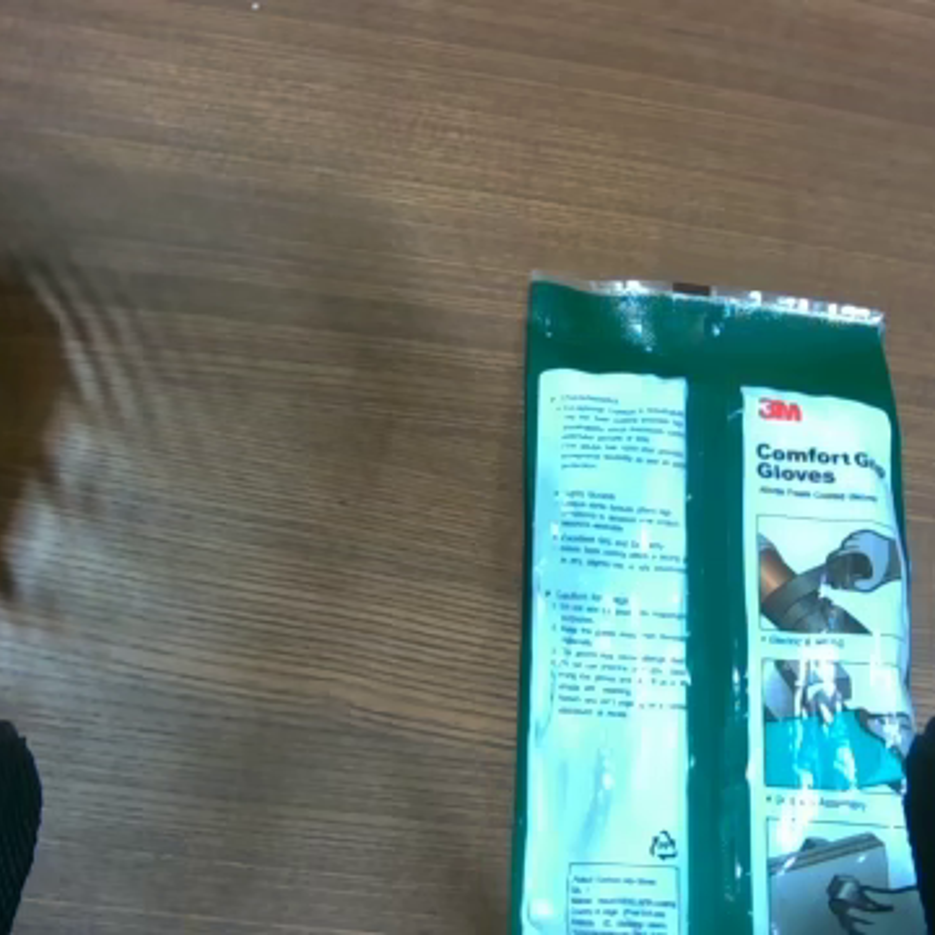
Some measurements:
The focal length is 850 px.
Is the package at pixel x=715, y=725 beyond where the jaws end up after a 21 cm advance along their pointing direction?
no
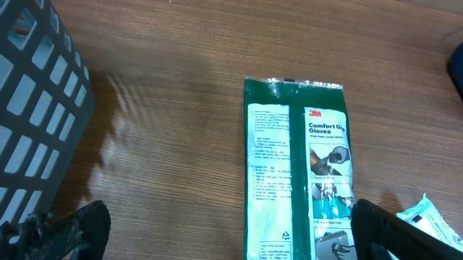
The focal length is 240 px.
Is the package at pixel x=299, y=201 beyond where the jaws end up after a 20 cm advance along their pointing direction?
no
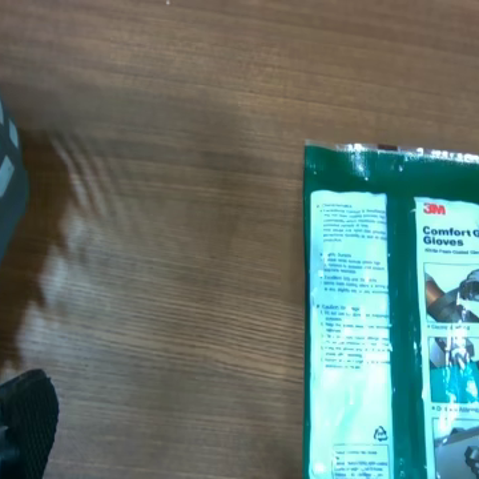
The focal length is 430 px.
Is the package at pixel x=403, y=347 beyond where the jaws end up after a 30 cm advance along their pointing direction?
no
